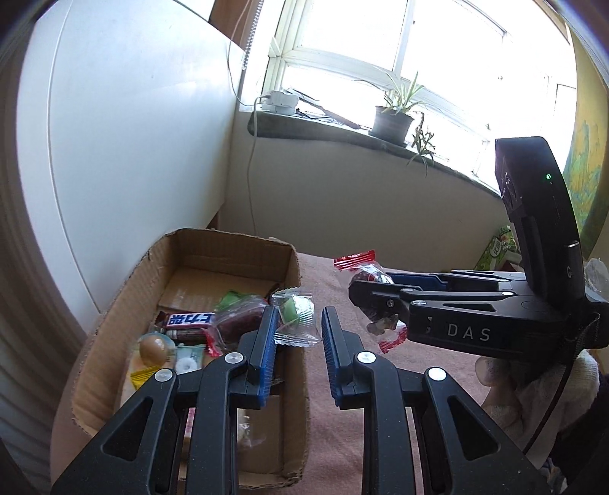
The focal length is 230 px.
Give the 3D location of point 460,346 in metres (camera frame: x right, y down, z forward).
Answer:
(0.067, 0.039, 0.076)

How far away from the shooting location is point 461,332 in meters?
0.076

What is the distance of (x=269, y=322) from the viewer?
0.105 m

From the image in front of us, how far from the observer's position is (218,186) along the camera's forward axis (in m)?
0.663

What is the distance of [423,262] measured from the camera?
35.85 inches

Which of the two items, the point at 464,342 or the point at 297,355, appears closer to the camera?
the point at 464,342

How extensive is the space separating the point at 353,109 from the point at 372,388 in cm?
151.6

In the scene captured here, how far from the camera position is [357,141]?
658 millimetres

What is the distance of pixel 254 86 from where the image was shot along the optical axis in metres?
0.678

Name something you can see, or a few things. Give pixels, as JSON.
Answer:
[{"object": "pale fuzzy sleeve", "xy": [533, 392]}]

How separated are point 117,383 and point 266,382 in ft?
0.595

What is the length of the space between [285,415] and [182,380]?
14.0 cm

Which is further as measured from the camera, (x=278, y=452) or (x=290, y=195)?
(x=290, y=195)

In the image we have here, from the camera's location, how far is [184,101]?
0.312 metres

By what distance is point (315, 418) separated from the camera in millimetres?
176

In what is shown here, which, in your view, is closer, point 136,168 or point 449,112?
point 136,168

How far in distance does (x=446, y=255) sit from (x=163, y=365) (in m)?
1.067

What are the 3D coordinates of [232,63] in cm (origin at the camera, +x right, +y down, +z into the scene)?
(-17.4, -48.8, 43.8)
